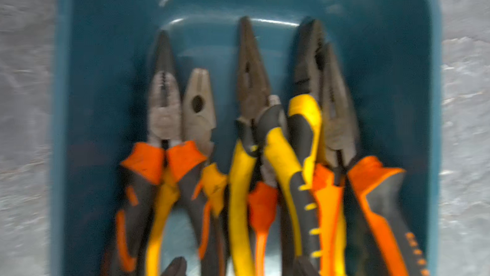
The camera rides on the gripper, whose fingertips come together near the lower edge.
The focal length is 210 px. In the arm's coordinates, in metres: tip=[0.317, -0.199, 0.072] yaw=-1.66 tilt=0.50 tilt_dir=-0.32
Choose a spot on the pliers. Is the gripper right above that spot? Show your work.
Pliers: at (375, 182)
Going straight down, the gripper lands at: (229, 239)
Offset right in the image: about 0.066 m
Offset up in the image: about 0.036 m
Image right, in the arm's axes = (cos(yaw), sin(yaw)) = (cos(-1.66), sin(-1.66)) = (-0.089, -0.996)
Image up, in the arm's axes = (-sin(yaw), cos(yaw)) = (0.996, -0.089)
Move = offset right * image right + offset up * image up = 0.066 * (-0.089, -0.996) + 0.036 * (0.996, -0.089) = (0.030, -0.069) m
New position = tip + move = (0.317, -0.199) + (0.030, -0.069) = (0.347, -0.268) m
Length of the move = sqrt(0.030^2 + (-0.069)^2) = 0.075 m
Lined up (within 0.02 m)? 0.075 >= 0.02, so no
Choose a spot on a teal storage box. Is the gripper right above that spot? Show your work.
Teal storage box: at (373, 4)
Going straight down, the gripper lands at: (229, 239)
Offset right in the image: about 0.077 m
Offset up in the image: about 0.125 m
Image right, in the arm's axes = (cos(yaw), sin(yaw)) = (cos(-1.66), sin(-1.66)) = (-0.089, -0.996)
Image up, in the arm's axes = (-sin(yaw), cos(yaw)) = (0.996, -0.089)
Move = offset right * image right + offset up * image up = 0.077 * (-0.089, -0.996) + 0.125 * (0.996, -0.089) = (0.118, -0.088) m
New position = tip + move = (0.317, -0.199) + (0.118, -0.088) = (0.435, -0.287) m
Length of the move = sqrt(0.118^2 + (-0.088)^2) = 0.147 m
Lined up (within 0.02 m)? 0.147 >= 0.02, so no
